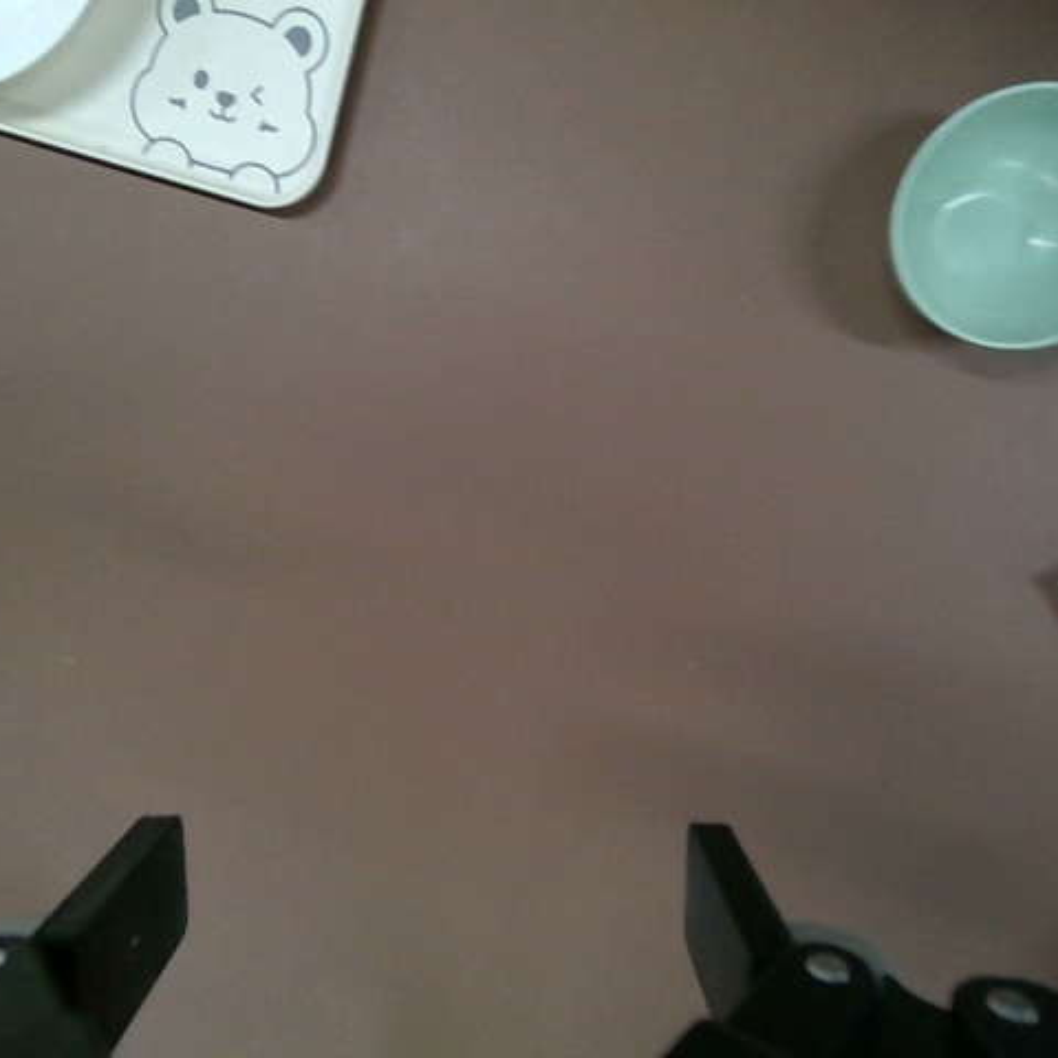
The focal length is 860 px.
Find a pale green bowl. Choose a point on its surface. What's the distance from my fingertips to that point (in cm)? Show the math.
Where the fingertips would meet: pixel (443, 843), depth ≈ 16.4 cm
Pale green bowl: pixel (1034, 203), depth ≈ 43.6 cm
Forward = object depth − fingertip depth = 43.6 − 16.4 = 27.2 cm
Right of the fingertips ≈ 28.7 cm
Down from the fingertips ≈ -22.9 cm
Straight-line distance = √(forward² + right² + down²) = √(27.2² + 28.7² + (-22.9)²) = 45.7 cm
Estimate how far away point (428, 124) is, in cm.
48.4
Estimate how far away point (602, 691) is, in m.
0.528
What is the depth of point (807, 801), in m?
0.522
